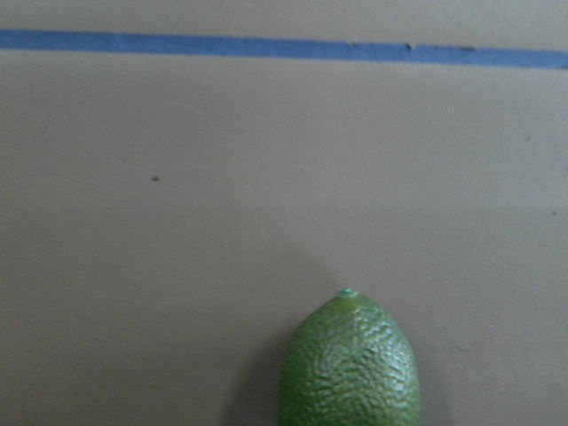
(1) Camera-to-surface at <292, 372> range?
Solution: roughly 0.173 meters
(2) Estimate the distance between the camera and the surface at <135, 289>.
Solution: roughly 0.209 meters
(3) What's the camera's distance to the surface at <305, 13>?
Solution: roughly 0.210 meters
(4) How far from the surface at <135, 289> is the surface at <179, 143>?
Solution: roughly 0.078 meters
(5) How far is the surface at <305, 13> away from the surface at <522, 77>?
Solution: roughly 0.121 meters
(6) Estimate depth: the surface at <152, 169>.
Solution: roughly 0.207 meters
